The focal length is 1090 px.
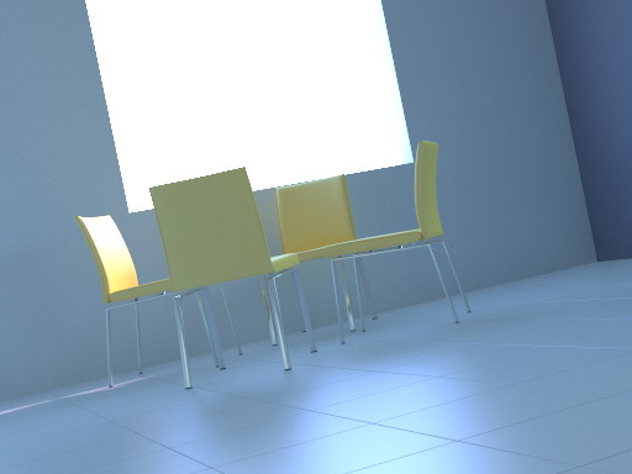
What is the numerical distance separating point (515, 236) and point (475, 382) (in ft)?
10.8

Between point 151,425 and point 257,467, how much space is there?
989mm

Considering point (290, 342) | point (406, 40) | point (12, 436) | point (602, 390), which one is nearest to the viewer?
point (602, 390)

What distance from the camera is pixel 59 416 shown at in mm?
3711

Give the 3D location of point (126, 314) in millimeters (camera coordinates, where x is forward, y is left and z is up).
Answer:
(5035, 863, -353)

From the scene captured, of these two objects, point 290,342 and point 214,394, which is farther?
point 290,342

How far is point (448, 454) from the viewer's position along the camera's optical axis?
5.99 ft

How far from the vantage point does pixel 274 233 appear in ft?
17.4

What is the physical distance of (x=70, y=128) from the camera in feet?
16.5

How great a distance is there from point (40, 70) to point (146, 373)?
4.76 feet

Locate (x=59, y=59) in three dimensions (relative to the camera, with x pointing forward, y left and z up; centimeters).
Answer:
(503, 116, 80)

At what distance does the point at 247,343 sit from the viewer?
5219 mm

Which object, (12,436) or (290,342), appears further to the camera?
(290,342)

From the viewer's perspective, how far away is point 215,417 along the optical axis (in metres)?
2.88

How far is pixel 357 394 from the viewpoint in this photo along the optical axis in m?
2.77

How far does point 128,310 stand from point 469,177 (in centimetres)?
190

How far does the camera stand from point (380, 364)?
3.29m

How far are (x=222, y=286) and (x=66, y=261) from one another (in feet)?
2.56

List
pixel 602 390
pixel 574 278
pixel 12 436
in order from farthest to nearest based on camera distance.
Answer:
1. pixel 574 278
2. pixel 12 436
3. pixel 602 390

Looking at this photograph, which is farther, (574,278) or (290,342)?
(574,278)

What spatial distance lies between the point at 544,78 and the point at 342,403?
144 inches

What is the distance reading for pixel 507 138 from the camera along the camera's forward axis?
5.79 metres

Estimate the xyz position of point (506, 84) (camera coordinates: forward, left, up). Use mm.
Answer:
(5817, -1018, 813)
